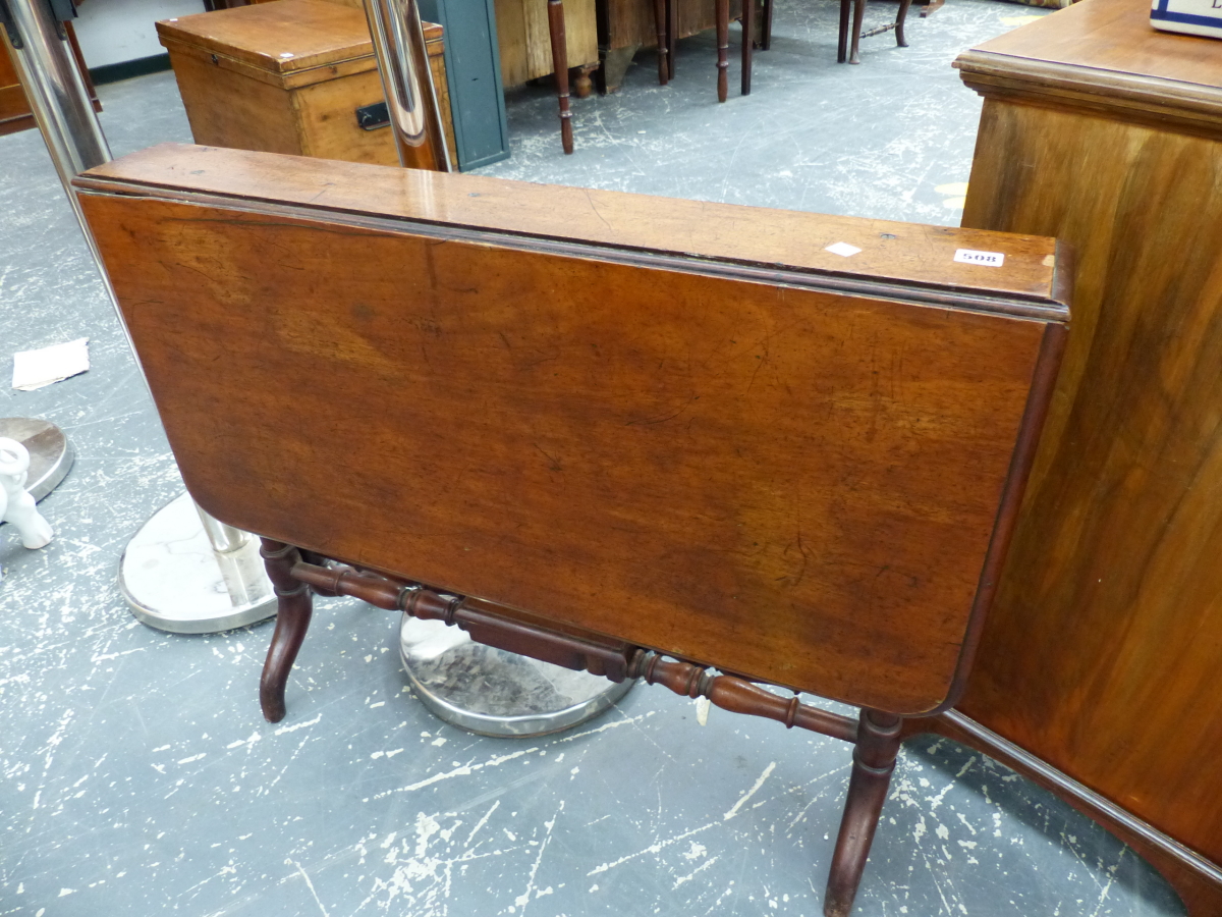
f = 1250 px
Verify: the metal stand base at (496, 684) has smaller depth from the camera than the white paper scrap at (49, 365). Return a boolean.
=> true
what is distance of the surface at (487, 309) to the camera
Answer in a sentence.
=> From the look of it, the surface at (487, 309) is 4.2 ft from the camera.
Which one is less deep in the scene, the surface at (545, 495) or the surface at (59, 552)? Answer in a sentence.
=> Comparing the surface at (545, 495) with the surface at (59, 552), the nearer to the camera is the surface at (545, 495).
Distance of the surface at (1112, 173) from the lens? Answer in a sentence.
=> Along the camera's viewing axis, the surface at (1112, 173) is 4.1 ft out.
